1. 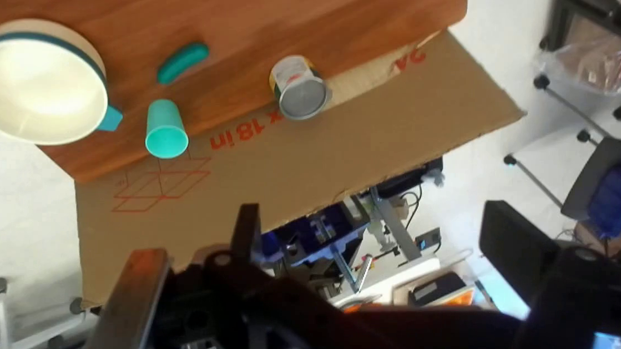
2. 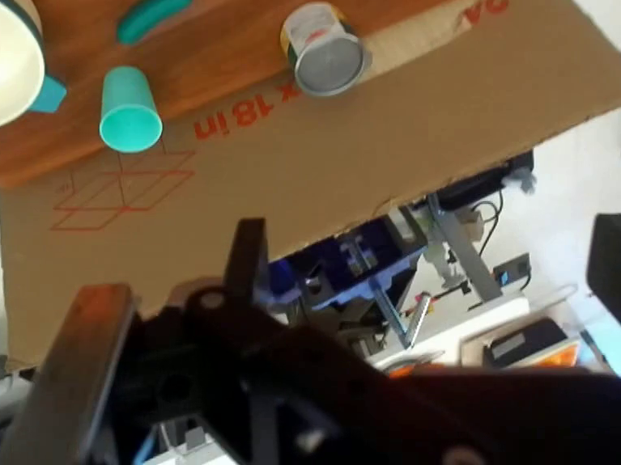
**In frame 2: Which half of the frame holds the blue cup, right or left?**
Left

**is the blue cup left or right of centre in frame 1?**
Left

